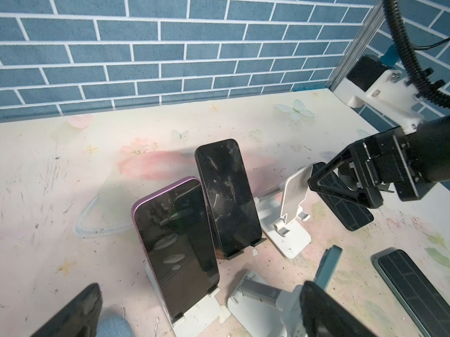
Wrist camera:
1. In a depth map from this camera where larger values mean farther, would the purple-edged phone at pixel <169, 214> have a larger value than the black phone at pixel <235, 224>?
no
2. If I crop the image to keep only what lies left of the gripper, will the black phone at pixel <235, 224> still be in the crop?
no
